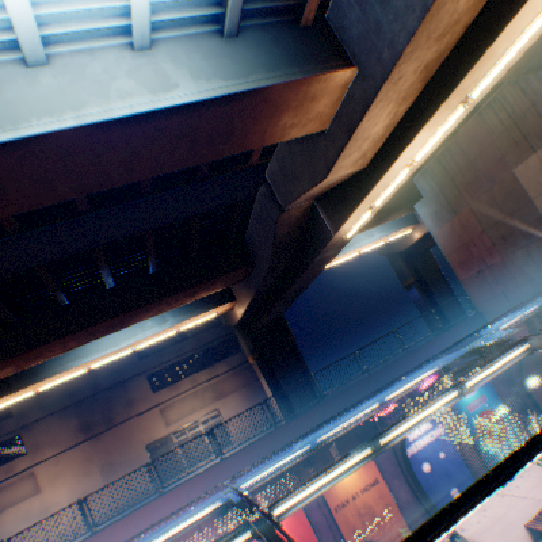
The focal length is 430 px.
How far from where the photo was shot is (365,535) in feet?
55.3

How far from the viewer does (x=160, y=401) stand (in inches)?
1439

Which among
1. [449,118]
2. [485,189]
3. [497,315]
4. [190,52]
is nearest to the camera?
[190,52]

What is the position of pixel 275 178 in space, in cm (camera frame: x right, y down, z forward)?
(20, -308, 1465)

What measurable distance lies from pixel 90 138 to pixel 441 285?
30.4 m

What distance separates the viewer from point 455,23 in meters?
7.97

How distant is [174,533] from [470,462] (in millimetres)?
14912

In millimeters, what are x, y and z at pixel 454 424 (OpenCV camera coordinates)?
(8642, 7232, 19551)

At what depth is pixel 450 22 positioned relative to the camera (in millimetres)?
7851

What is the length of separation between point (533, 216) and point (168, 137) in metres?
15.9

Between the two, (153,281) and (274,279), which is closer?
(153,281)

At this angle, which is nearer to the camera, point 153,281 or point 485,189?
point 153,281

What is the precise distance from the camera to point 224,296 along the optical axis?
79.7 feet

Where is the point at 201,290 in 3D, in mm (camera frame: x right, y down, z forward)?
(-3024, 901, 19418)

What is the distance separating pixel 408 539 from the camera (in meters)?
4.53

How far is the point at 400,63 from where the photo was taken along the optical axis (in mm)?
8328

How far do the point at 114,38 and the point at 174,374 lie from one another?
33479 mm

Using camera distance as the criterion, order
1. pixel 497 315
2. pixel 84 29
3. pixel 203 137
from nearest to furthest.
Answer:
pixel 84 29 → pixel 203 137 → pixel 497 315

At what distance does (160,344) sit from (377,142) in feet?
105

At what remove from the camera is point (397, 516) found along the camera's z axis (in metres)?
17.4

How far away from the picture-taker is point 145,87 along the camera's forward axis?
26.0ft

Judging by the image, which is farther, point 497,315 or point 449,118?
point 497,315

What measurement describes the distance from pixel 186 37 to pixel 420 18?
4.33 meters
